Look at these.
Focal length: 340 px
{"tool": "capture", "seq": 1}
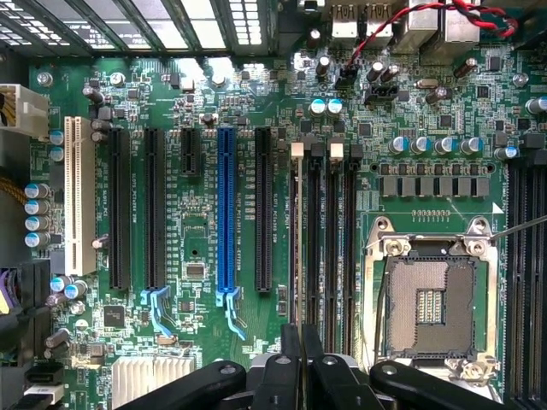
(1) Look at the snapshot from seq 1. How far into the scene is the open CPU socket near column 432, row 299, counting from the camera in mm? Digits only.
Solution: 191
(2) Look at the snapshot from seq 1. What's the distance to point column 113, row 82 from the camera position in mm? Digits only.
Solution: 190
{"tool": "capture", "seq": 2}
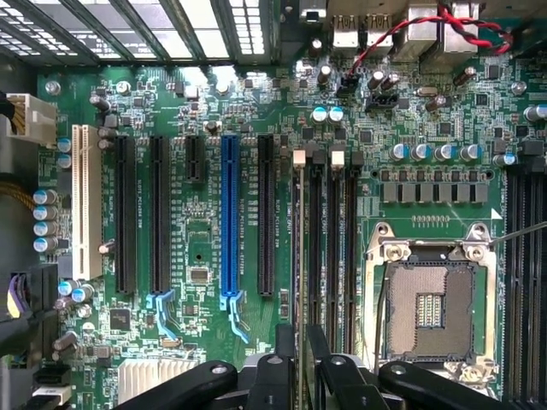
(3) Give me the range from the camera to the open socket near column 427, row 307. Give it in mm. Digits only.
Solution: 195
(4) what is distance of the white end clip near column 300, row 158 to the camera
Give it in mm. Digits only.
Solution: 177
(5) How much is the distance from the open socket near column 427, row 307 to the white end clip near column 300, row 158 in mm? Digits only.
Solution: 115
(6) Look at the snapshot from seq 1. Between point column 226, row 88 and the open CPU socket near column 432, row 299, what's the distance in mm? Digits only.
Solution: 168
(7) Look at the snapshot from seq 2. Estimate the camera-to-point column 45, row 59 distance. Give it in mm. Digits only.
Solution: 187
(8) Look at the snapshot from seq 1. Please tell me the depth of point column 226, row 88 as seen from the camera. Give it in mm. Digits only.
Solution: 192
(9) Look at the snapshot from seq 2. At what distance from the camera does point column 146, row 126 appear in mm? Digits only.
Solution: 197
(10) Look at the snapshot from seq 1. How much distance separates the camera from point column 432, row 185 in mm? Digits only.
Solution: 187
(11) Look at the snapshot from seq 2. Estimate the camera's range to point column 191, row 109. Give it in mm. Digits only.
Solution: 196
